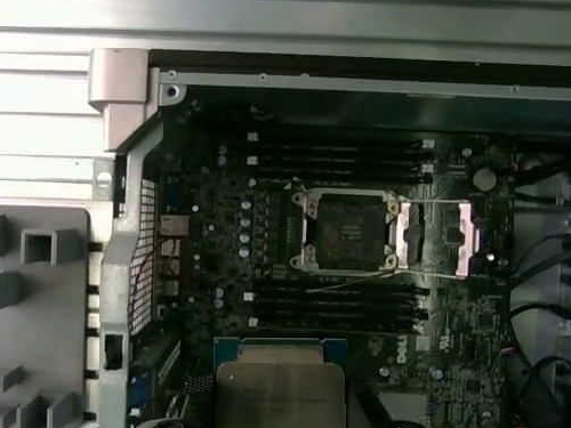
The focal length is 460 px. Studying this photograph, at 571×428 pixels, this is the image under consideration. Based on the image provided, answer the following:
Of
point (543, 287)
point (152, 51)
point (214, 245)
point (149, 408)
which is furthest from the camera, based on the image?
point (543, 287)

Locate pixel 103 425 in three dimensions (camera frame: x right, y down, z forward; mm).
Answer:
(-100, 116, 240)

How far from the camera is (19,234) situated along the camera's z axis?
398 millimetres

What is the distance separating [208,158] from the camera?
390 mm

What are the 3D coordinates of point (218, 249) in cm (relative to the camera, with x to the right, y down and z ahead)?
(-5.8, 3.1, 39.3)

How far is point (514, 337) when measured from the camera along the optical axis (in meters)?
0.399

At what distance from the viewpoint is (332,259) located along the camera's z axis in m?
0.396

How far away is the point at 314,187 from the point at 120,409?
23.4cm

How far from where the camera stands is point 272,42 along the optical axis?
42.0 cm

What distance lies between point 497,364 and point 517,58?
11.01 inches

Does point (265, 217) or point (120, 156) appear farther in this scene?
point (265, 217)

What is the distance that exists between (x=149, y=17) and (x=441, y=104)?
28.1 cm

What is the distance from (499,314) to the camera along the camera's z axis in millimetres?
408

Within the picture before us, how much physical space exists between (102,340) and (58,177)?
0.224 meters

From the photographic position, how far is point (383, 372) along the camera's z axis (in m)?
0.402

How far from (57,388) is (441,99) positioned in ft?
1.304

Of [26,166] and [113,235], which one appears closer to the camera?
[113,235]

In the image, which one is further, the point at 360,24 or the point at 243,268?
the point at 360,24

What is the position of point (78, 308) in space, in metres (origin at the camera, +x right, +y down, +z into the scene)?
(-0.190, 0.087, 0.401)

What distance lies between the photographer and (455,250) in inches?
15.96

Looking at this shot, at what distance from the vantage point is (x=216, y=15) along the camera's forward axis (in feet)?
1.365

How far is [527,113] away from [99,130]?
0.346 metres

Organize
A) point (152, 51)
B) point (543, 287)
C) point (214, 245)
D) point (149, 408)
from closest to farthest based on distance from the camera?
point (152, 51) < point (149, 408) < point (214, 245) < point (543, 287)
